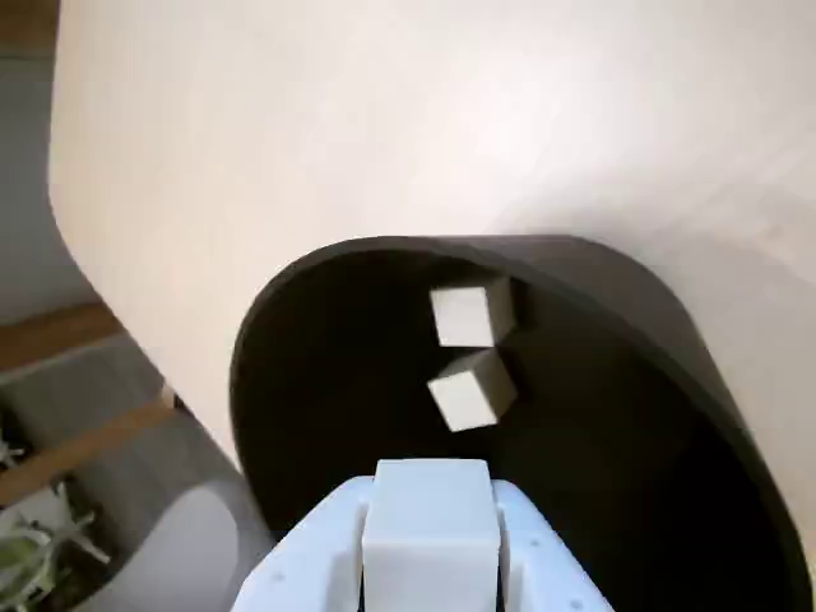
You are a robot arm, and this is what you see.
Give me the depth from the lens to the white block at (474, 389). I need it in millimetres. 213 mm
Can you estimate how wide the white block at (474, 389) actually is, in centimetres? 2.5 cm
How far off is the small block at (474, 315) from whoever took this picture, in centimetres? 20.4 cm
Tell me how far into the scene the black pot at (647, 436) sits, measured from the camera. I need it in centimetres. 20.7 cm
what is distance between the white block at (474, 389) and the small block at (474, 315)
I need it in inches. 1.0 in
